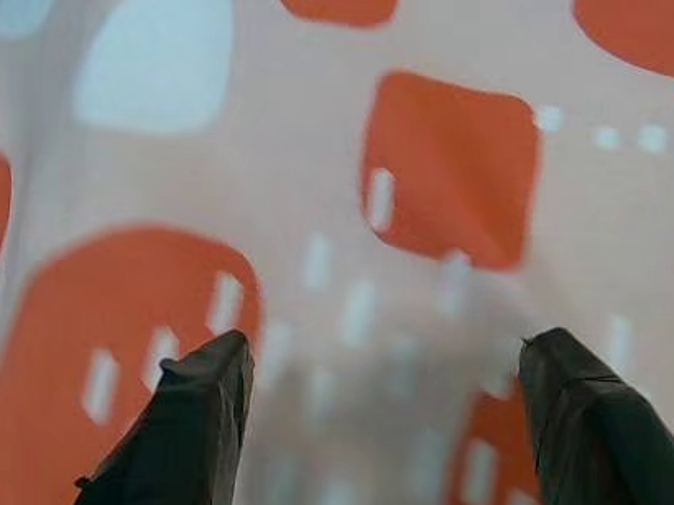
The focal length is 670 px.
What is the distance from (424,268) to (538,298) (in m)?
0.024

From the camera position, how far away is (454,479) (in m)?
0.134

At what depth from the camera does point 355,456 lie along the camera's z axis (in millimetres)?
139

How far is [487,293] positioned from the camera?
13.8cm

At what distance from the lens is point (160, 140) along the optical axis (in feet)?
0.486

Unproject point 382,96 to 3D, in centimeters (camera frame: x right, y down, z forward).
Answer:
(1.0, -3.4, 14.7)

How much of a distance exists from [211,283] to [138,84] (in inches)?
1.93

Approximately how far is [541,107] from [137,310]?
9.5 cm

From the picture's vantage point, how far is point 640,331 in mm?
140

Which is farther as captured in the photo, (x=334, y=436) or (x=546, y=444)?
(x=334, y=436)

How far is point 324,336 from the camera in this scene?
0.143 metres

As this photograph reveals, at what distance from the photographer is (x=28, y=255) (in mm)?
146

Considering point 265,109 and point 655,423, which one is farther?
point 265,109

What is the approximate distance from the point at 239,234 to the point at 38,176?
0.049 m

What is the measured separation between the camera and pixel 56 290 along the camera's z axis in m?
0.143

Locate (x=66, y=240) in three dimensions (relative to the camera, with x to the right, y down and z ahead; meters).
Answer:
(-0.059, -0.002, 0.145)

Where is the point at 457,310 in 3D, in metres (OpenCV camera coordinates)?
(0.025, 0.012, 0.139)

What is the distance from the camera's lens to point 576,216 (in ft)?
0.454

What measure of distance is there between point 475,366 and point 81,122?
0.336 ft

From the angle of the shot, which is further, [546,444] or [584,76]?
[584,76]
